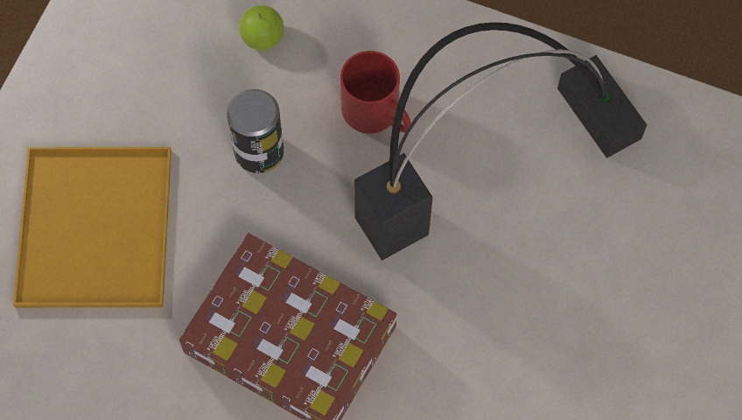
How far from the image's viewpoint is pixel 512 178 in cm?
196.6

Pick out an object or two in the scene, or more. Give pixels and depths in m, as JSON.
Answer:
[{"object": "mug", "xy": [371, 86], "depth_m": 2.013}, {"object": "can", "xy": [255, 130], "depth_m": 1.856}]

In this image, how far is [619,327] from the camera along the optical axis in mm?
1888

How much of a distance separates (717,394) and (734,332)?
8.6cm

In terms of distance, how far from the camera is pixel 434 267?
75.52 inches

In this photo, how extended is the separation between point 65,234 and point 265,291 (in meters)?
0.287

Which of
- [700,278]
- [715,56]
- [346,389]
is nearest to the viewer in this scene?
[346,389]

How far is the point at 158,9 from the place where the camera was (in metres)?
2.062

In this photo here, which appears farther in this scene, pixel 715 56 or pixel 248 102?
pixel 715 56

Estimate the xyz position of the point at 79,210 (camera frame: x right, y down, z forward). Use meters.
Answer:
(-0.379, 0.001, 1.943)

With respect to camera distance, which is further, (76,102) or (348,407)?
(76,102)

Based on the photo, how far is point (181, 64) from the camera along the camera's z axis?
2029mm

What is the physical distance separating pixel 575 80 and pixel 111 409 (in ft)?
2.403

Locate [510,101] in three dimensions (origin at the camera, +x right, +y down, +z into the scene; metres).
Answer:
(0.188, -0.147, 2.010)

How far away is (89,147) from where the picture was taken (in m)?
1.968

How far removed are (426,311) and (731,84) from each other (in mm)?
1199

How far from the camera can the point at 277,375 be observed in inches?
71.03

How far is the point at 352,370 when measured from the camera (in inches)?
71.14
